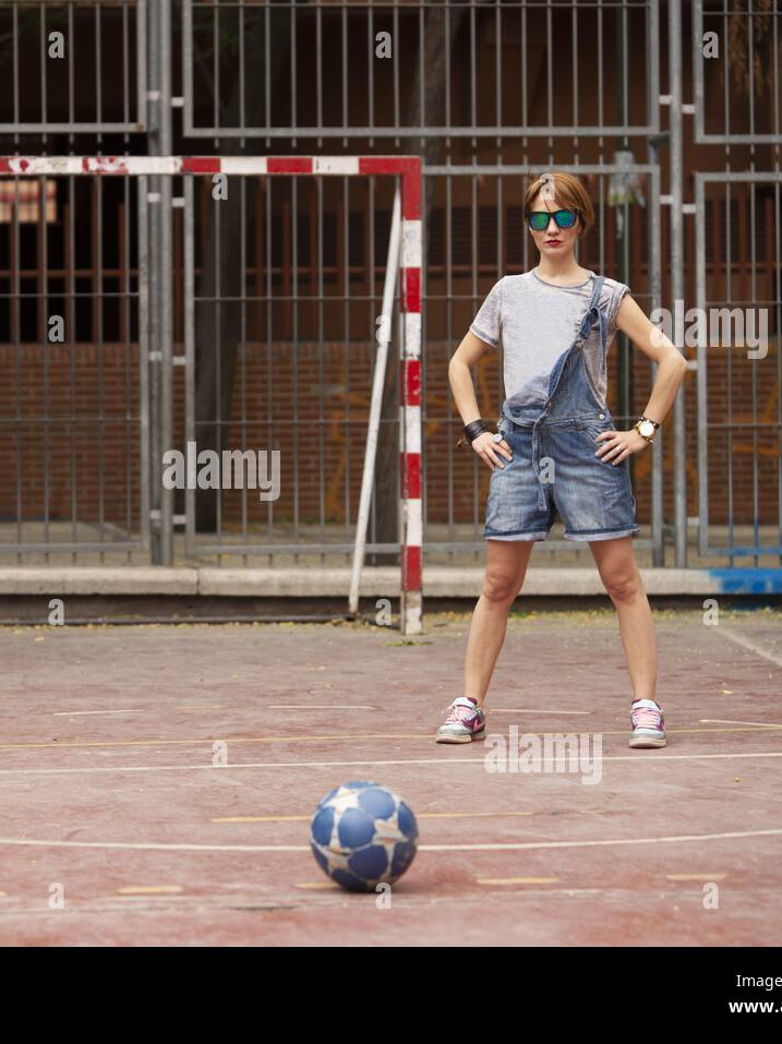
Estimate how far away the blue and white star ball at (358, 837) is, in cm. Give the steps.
Endpoints: (364, 781), (364, 892)
True size ≈ 28.3 cm
Apparent size = 892 - 781 = 111 px
Focal length ≈ 2130 px
Distance from the camera = focal length × true size / apparent size = 2130 × 28.3 / 111 = 543.1 cm
